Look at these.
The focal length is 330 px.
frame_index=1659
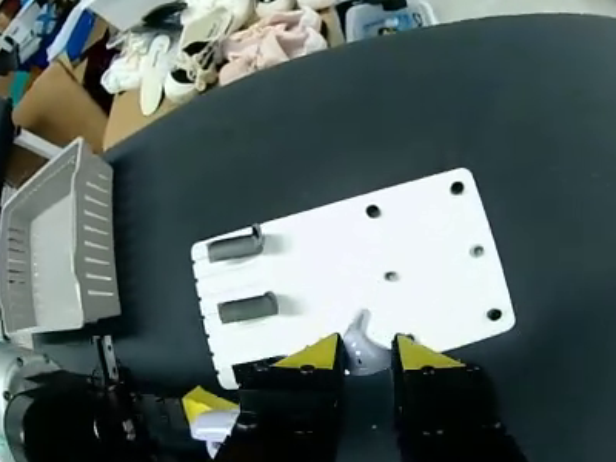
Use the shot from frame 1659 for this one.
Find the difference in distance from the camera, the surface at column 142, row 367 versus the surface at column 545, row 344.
12.4 cm.

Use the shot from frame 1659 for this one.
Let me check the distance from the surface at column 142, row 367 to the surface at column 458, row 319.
37.6 cm.

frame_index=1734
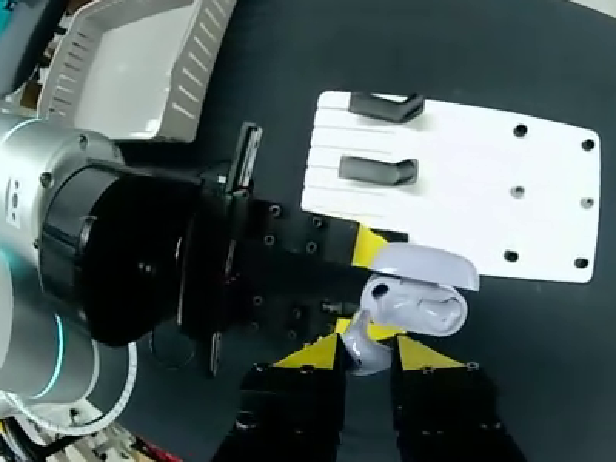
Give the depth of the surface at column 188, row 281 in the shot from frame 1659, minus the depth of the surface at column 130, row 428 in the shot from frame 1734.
-6.2 cm.

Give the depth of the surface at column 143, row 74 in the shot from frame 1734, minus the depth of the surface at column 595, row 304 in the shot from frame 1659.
17.5 cm.

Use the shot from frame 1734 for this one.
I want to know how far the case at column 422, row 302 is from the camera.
13.6 cm.

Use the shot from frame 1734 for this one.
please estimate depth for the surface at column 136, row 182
10.9 cm.

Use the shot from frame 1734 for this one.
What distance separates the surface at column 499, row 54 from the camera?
26.1 cm.

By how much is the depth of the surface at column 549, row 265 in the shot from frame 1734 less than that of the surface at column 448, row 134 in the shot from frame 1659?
4.8 cm.

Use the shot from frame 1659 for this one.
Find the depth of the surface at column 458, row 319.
25.7 cm.

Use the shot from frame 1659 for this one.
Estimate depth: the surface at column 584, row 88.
24.9 cm.

